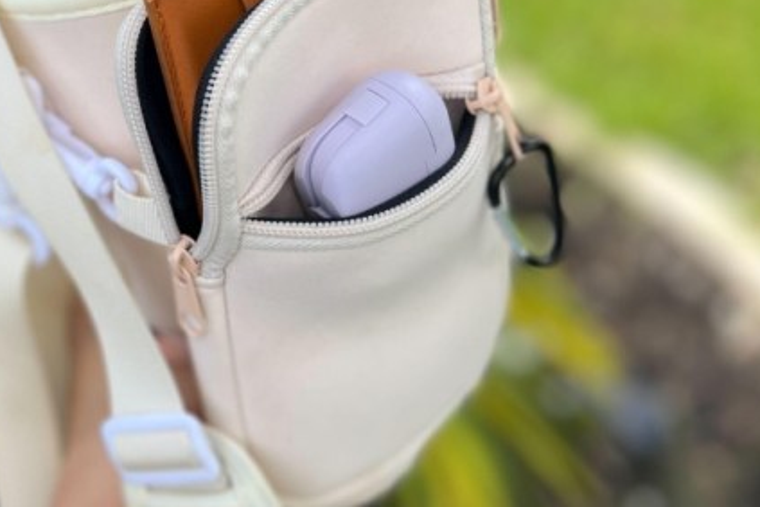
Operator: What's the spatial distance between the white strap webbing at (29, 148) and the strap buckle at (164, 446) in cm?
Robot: approximately 10.4 centimeters
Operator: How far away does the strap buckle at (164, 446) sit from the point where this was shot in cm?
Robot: approximately 55.2 centimeters
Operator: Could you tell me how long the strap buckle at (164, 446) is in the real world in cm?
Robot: approximately 3.8 centimeters
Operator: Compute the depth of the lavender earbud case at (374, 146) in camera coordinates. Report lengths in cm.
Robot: approximately 48.9 centimeters
